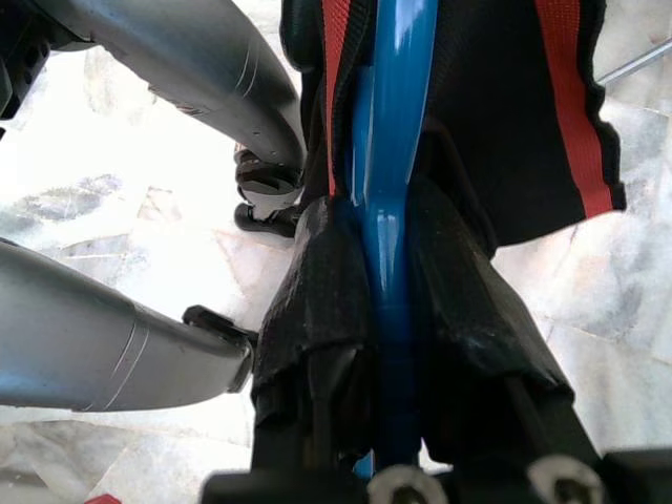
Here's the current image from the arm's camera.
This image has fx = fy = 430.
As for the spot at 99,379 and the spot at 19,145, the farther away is the spot at 19,145.
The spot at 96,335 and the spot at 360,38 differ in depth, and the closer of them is the spot at 360,38.
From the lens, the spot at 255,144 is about 16.1 inches away.
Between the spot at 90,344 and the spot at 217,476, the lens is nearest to the spot at 217,476.
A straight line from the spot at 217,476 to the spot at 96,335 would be 10.9 inches long.
